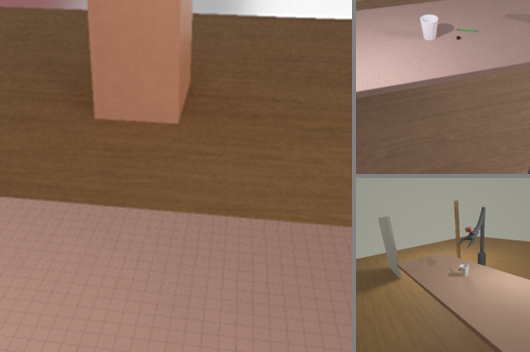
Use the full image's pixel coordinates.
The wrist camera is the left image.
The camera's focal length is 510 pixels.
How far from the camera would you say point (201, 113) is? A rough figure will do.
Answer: roughly 8 feet
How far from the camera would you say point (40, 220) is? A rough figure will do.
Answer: roughly 2 feet
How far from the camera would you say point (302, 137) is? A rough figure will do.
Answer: roughly 8 feet
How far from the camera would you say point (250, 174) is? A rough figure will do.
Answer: roughly 7 feet
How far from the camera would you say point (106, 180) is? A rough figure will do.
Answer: roughly 6 feet
